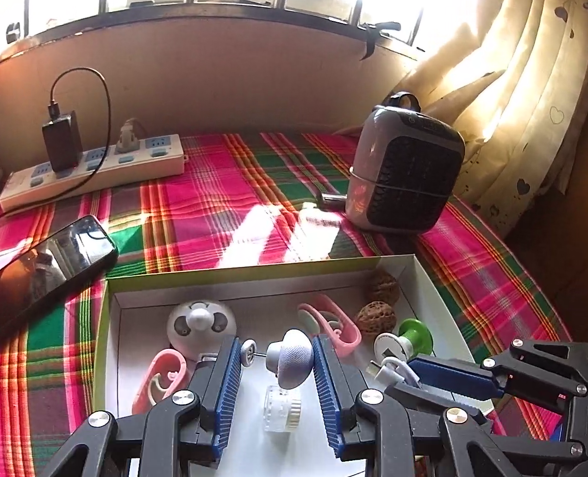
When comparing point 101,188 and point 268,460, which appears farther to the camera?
point 101,188

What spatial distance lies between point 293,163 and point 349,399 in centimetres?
35.0

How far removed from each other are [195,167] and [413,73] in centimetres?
40.9

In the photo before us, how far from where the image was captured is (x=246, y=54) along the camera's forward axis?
0.381 metres

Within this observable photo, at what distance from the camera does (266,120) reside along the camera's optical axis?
467mm

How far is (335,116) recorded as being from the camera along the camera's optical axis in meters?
0.503

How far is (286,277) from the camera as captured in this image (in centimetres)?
20.1

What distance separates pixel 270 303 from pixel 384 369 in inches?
3.94

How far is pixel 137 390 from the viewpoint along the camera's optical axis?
13.7cm

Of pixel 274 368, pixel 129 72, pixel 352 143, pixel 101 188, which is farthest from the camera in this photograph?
pixel 352 143

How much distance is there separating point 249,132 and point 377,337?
382mm

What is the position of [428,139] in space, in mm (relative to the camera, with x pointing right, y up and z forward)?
(123, 92, 230)

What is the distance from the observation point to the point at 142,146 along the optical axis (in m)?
0.313

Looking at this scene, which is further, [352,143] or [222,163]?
[352,143]

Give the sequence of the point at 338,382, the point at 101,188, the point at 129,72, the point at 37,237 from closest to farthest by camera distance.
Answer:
the point at 338,382 < the point at 37,237 < the point at 101,188 < the point at 129,72

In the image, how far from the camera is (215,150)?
1.246 feet

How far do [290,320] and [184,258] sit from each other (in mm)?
101

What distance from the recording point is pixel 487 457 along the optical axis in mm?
43

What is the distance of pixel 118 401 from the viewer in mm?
127

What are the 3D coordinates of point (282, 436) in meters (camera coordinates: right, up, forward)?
(-0.005, -0.115, 0.137)

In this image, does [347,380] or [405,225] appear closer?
[347,380]

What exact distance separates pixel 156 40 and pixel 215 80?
0.121 m

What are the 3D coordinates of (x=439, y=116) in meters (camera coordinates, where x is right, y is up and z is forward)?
(0.271, 0.233, 0.448)
